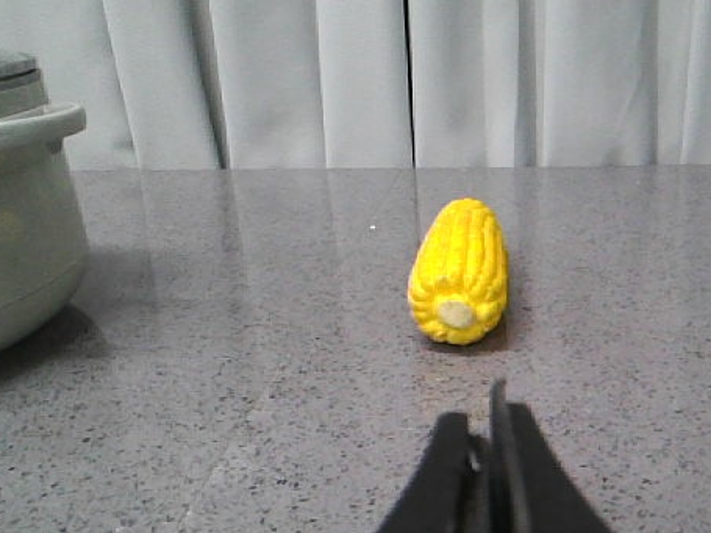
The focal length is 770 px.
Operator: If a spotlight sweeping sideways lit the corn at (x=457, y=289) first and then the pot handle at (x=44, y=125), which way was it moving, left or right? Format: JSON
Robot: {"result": "left"}
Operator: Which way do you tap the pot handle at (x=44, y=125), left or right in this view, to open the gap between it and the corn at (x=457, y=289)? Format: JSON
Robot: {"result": "left"}
